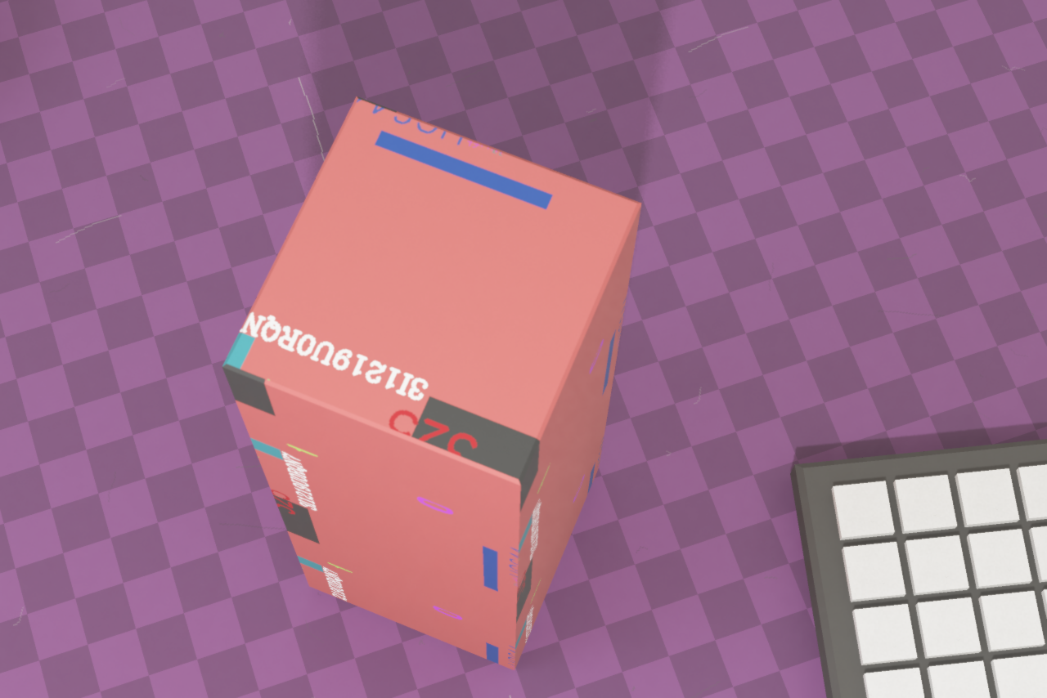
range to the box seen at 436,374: 0.402m
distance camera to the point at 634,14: 0.658m
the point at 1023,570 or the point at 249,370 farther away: The point at 1023,570
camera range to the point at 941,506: 0.580m
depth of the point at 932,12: 0.659m
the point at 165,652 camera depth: 0.579m
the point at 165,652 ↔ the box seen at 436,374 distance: 0.216m
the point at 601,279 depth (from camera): 0.410m
